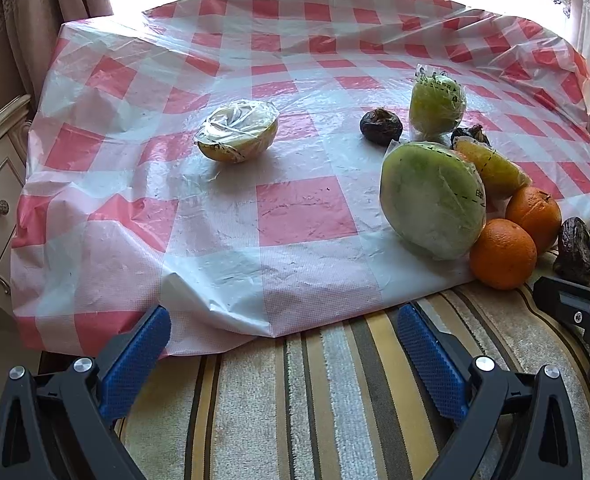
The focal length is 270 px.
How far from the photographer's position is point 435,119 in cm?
18.8

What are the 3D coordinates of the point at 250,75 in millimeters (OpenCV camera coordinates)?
(-67, -251, 362)

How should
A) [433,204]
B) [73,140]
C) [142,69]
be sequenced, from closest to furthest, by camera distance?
[433,204], [73,140], [142,69]

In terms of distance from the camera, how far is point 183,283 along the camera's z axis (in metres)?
0.116

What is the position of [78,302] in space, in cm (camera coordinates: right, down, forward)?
(-10.7, 3.2, 10.2)

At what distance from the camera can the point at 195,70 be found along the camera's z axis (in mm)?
329

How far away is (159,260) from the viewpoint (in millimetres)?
121

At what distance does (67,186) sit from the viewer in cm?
16.7

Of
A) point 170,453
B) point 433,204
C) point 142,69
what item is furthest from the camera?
point 142,69

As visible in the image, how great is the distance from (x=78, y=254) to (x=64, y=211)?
0.157 ft

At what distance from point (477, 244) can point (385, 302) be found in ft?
0.185

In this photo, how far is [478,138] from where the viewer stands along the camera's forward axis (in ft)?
0.601

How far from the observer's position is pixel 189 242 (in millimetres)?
157

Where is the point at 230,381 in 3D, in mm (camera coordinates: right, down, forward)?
(-27, 62, 106)

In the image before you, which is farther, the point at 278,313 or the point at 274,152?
the point at 274,152

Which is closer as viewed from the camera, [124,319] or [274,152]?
[124,319]

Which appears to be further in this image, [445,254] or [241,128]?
[241,128]

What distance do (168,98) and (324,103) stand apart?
0.658 feet

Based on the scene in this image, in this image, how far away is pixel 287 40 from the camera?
1.410 feet

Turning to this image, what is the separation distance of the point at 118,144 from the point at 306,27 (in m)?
0.446

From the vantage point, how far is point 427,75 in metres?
0.180

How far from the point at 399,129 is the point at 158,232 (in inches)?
7.87

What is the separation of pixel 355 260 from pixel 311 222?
0.119 feet
